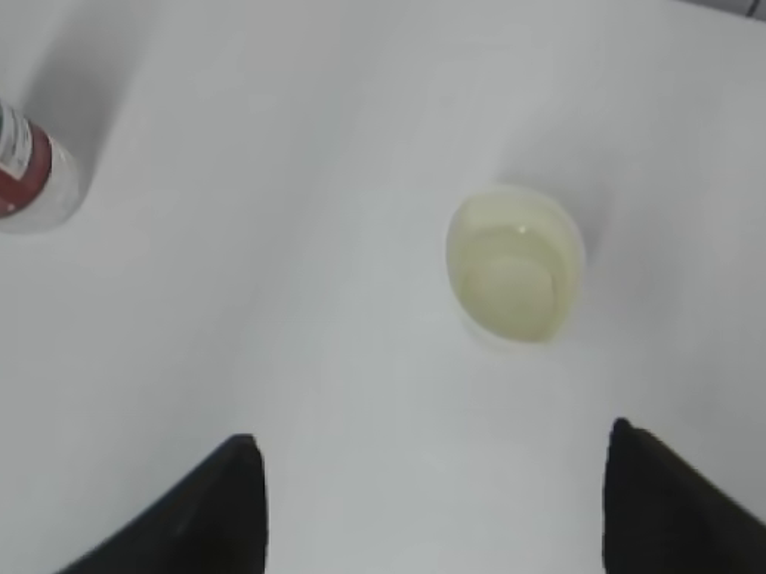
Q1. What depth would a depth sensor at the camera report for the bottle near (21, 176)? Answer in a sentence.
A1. Measured from the camera, the bottle near (21, 176) is 398 millimeters away.

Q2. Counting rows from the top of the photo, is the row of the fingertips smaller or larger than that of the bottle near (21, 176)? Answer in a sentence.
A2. The row number is larger for the fingertips.

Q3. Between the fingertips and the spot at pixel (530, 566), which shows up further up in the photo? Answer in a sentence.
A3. In the photo, the fingertips appear further up.

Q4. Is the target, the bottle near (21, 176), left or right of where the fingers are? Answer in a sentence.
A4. To reach the bottle near (21, 176), the hand has to go left.

